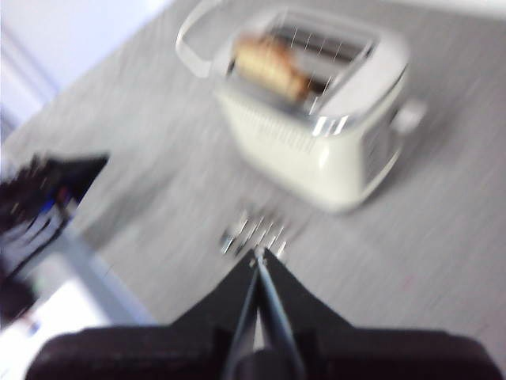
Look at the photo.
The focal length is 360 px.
- Estimate how much forward motion is left before the fingertips come level with the toaster. Use cm. Roughly is fine.
= 28
- Left/right offset of the toaster with respect to the end effector, in cm? Roughly is fine. Count left as positive.
= -7
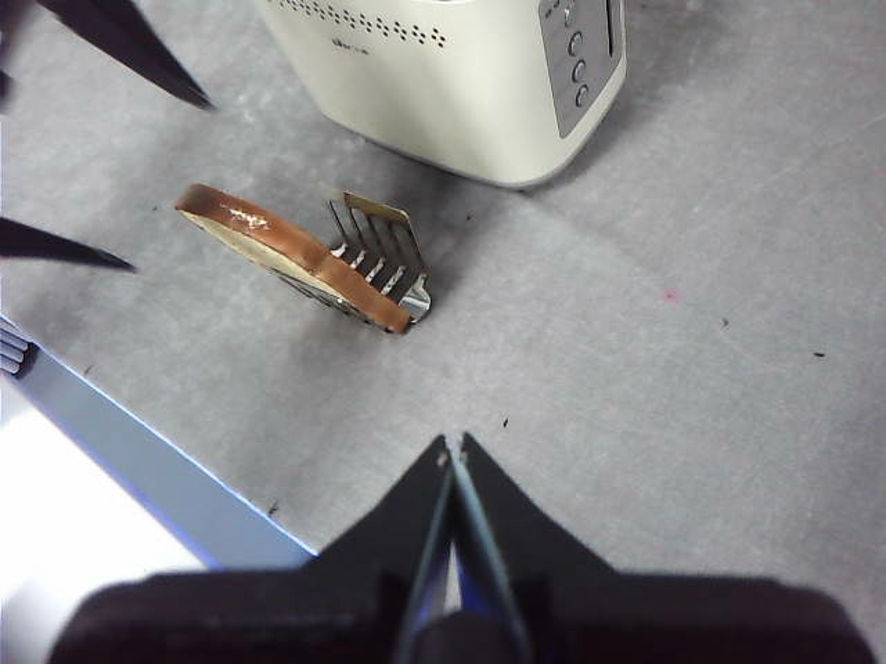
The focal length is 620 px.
- Estimate how much forward motion is left before the fingertips come level with the toaster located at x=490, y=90. Use cm. Roughly is fine.
= 29
- Left/right offset of the toaster with respect to the end effector, in cm? Roughly is fine. Count left as positive.
= -2
